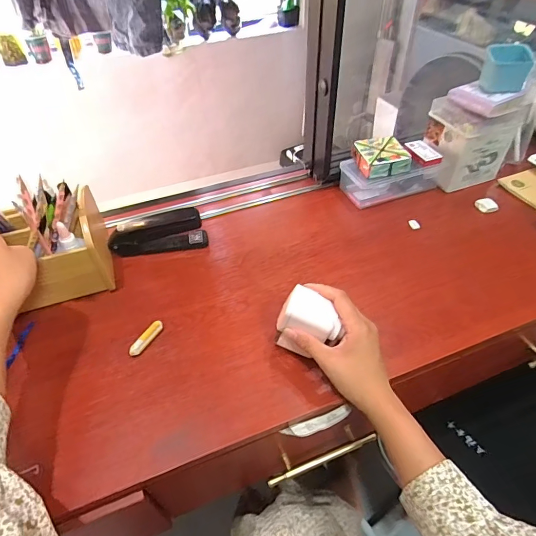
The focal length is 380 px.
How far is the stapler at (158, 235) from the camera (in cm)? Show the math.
Opposite edges: (108, 244), (205, 231)
Real size ~ 16.3 cm
Apparent size = sqrt((205 - 108)**2 + (244 - 231)**2) = 98 px
Depth = focal length * real size / apparent size = 380 * 16.3 / 98 = 63.2 cm
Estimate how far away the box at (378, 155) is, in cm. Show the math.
Opposite edges: (353, 157), (412, 157)
Real size ~ 10.8 cm
Apparent size = 412 - 353 = 59 px
Depth = focal length * real size / apparent size = 380 * 10.8 / 59 = 69.6 cm
